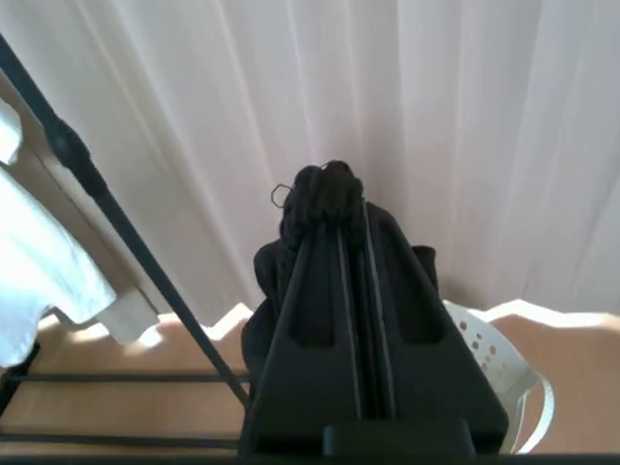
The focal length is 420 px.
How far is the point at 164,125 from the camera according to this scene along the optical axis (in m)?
0.743

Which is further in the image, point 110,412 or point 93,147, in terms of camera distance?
point 110,412

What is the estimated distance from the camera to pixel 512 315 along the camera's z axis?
1.163 m

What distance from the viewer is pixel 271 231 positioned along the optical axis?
99.7cm

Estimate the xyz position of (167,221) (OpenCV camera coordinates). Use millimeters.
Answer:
(-324, -25, 960)

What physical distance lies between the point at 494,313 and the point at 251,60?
91.7 centimetres

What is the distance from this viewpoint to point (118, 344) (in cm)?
128.7

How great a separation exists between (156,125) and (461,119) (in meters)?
0.547

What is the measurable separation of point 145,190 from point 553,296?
102.5 centimetres

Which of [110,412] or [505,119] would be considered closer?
[505,119]

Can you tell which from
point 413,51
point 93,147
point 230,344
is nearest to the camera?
point 413,51

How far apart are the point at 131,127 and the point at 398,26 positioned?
50.8 cm

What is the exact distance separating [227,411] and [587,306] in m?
0.979

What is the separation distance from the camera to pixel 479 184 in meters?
0.818

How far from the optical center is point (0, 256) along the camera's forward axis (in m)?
0.793

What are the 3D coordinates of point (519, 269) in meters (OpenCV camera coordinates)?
(0.510, 0.090, 1.008)

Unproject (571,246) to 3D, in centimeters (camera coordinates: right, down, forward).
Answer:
(58.5, 3.0, 92.2)

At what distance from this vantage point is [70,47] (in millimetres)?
668

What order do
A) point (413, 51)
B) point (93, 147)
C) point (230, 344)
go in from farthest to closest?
point (230, 344) > point (93, 147) > point (413, 51)

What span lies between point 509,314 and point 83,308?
3.545 ft

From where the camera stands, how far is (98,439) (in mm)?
1070

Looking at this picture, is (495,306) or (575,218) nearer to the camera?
(575,218)

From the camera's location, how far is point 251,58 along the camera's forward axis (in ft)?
2.253
